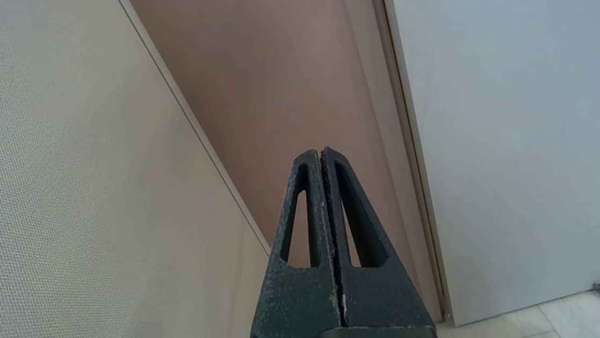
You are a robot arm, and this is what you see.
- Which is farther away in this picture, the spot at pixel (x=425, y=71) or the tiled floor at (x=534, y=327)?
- Farther: the tiled floor at (x=534, y=327)
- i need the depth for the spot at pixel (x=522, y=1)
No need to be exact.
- About 45 centimeters from the camera.
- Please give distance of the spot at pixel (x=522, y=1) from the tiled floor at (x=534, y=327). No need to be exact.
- Close to 62 centimeters.
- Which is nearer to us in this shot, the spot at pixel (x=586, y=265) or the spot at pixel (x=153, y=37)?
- That's the spot at pixel (x=153, y=37).
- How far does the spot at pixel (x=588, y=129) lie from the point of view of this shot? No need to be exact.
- The depth is 54 centimeters.
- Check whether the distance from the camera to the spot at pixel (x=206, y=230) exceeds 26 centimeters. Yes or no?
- yes
